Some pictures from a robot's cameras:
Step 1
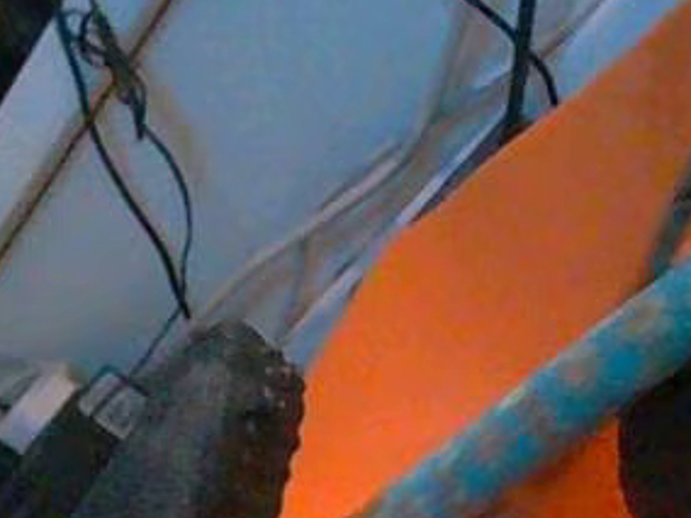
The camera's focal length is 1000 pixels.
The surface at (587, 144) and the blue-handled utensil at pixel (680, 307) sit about 16 cm from each other.
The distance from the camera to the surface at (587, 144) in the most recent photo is 24 cm.
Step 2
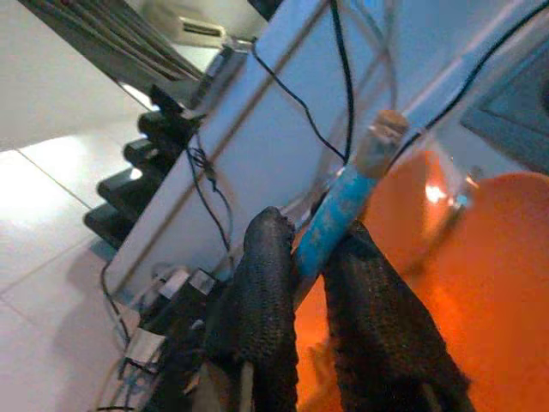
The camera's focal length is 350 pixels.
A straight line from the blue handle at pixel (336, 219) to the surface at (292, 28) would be 40 cm long.
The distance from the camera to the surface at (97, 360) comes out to 61 cm.
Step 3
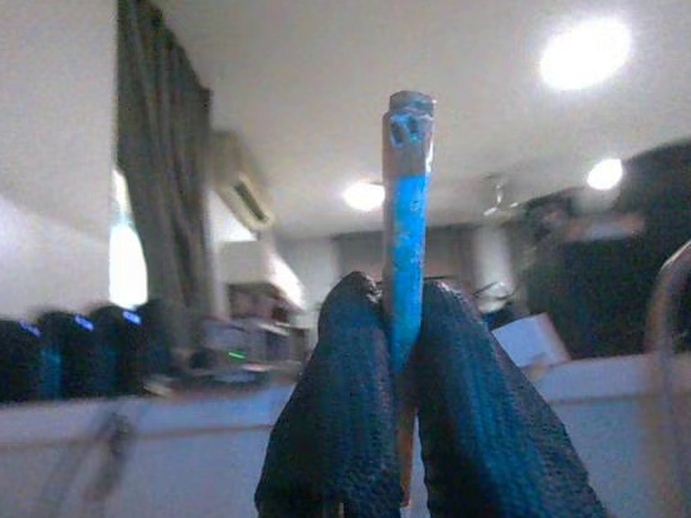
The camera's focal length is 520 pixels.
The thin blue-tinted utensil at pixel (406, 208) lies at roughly 8 cm from the camera.
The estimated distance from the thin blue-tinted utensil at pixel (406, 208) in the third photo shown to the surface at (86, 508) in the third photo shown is 57 cm.
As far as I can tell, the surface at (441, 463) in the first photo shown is 10 cm from the camera.
